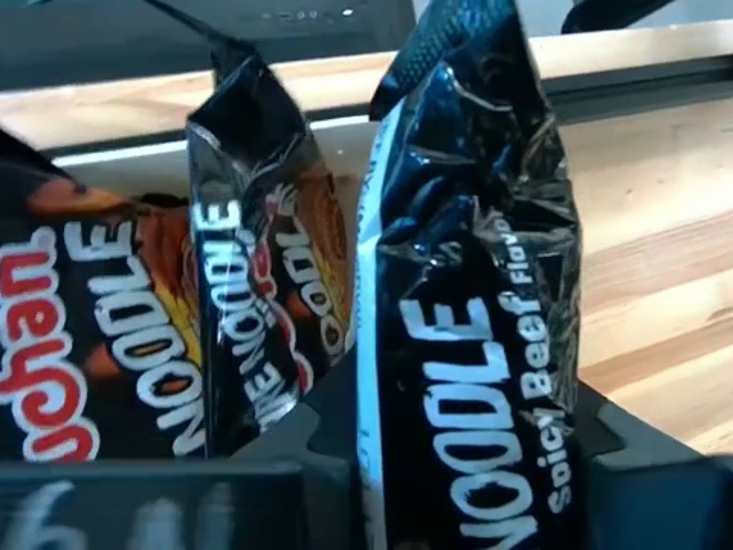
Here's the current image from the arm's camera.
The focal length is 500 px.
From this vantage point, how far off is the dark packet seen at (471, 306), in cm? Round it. Around 6 centimetres
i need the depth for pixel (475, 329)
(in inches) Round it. Around 2 inches
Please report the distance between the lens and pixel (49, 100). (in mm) Around 186 millimetres
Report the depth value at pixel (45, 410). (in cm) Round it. Around 11 centimetres
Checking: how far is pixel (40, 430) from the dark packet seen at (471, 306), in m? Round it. Around 0.10 metres
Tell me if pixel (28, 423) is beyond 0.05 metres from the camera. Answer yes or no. Yes
